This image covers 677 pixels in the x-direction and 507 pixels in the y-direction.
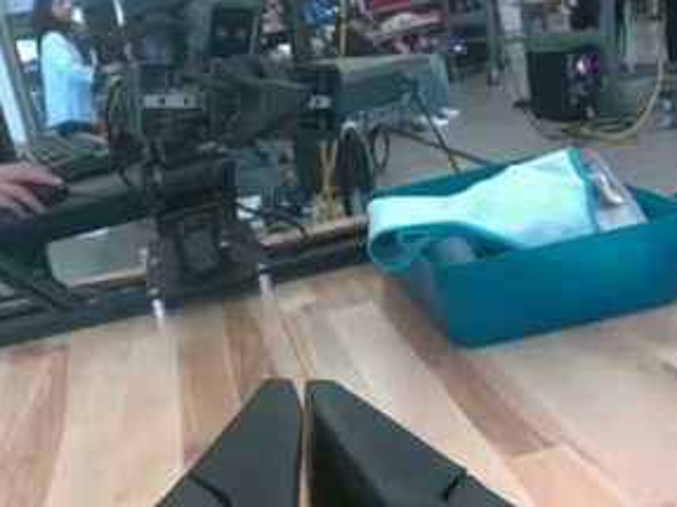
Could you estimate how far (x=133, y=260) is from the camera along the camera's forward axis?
95.3cm

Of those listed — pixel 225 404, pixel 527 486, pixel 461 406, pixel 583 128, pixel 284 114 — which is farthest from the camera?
pixel 583 128

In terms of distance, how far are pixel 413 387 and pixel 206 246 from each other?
1.018 ft

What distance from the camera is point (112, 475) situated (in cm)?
46.4

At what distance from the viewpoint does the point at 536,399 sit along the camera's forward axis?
1.580 feet

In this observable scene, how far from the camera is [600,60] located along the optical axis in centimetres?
472.6

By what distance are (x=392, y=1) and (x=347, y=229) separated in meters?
4.214

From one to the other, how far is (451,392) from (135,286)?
0.416 metres

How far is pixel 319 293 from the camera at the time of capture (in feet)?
2.356

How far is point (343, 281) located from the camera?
73.7 centimetres

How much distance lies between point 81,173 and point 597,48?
4.103 m

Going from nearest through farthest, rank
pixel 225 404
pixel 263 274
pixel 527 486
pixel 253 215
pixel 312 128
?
1. pixel 527 486
2. pixel 225 404
3. pixel 312 128
4. pixel 263 274
5. pixel 253 215

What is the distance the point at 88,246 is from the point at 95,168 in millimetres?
148

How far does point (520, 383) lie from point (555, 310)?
0.080 m

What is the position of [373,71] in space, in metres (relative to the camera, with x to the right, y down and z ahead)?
(0.051, -0.290, 1.255)

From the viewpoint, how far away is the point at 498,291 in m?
0.547

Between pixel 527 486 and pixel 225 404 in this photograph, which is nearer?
pixel 527 486

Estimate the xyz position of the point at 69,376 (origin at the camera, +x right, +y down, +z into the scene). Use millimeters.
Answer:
(-230, 105, 628)

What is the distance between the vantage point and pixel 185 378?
1.924 ft

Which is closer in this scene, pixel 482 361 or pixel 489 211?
pixel 482 361

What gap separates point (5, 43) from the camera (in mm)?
4048

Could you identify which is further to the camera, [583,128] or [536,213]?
[583,128]

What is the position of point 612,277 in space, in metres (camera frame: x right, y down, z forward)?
(0.185, 0.017, 0.559)
